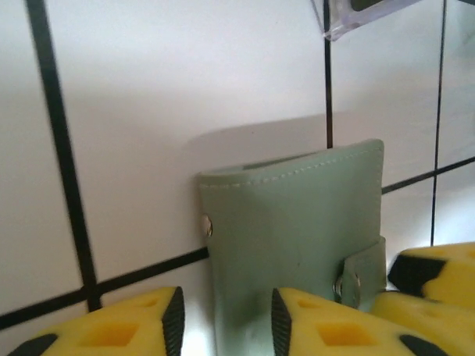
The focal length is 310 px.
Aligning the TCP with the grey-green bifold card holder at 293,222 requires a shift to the right.
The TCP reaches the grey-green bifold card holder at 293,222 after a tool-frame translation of 0.020 m to the right, 0.020 m up and 0.013 m forward.
